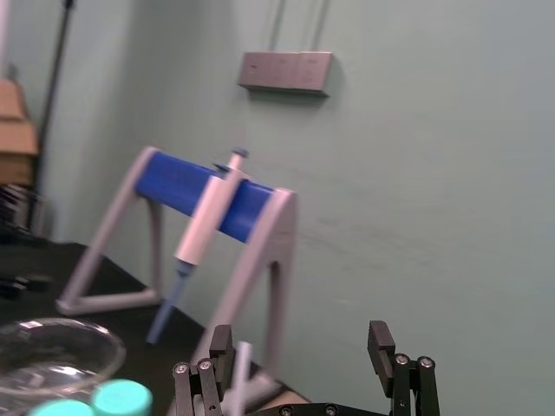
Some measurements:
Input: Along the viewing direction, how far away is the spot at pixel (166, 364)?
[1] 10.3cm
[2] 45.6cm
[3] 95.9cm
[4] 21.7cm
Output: 2
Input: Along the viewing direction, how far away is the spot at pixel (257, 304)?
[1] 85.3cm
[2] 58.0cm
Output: 1
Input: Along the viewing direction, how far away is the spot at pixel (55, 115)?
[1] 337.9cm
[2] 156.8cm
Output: 2
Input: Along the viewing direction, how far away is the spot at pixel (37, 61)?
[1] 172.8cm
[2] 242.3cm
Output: 1
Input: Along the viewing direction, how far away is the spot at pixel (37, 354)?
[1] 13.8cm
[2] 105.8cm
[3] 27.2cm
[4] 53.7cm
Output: 3
